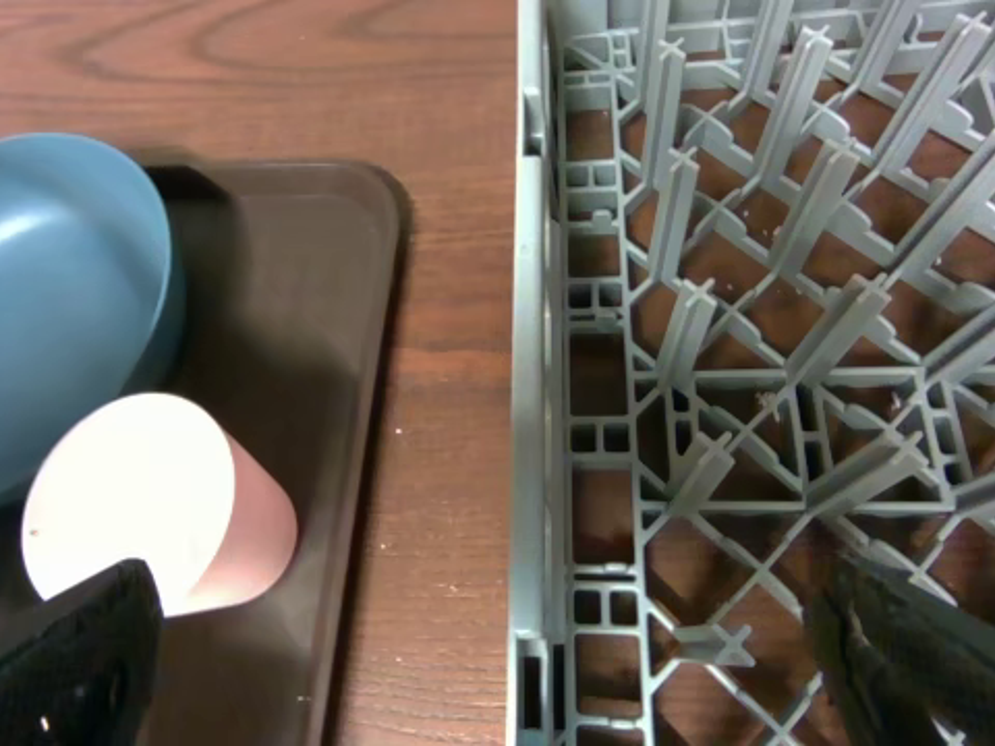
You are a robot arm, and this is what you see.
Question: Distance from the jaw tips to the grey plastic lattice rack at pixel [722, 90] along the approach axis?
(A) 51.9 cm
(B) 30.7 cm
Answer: (B) 30.7 cm

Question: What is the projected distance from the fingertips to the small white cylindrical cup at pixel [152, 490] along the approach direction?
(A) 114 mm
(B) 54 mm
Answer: (A) 114 mm

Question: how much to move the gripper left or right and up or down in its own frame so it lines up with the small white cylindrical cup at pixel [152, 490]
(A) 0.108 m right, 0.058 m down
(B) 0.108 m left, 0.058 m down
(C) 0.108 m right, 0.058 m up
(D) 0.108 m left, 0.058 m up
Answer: (B) 0.108 m left, 0.058 m down

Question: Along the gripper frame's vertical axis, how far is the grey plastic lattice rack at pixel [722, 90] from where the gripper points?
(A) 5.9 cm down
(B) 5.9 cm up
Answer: (B) 5.9 cm up

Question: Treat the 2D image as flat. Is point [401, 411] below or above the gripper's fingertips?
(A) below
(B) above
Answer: (B) above

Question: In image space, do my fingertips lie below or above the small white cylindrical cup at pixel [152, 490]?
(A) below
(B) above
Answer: (A) below

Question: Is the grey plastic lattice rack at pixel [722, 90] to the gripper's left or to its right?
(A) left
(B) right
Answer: (B) right

